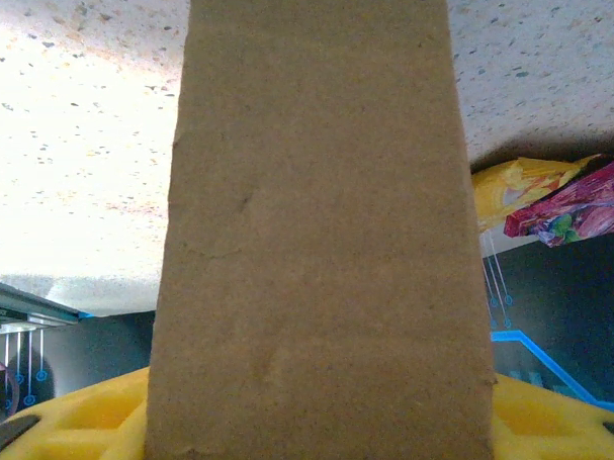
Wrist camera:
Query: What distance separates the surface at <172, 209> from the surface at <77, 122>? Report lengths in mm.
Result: They're about 110 millimetres apart.
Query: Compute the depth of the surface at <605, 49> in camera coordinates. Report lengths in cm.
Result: Roughly 14.8 centimetres from the viewpoint.
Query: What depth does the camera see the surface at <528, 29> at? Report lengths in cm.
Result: I'd say 13.1 centimetres.
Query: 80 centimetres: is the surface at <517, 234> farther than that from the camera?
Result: nope
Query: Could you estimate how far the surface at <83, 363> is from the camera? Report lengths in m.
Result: It's roughly 0.758 metres from the lens.
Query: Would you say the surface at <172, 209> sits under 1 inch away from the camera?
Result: nope
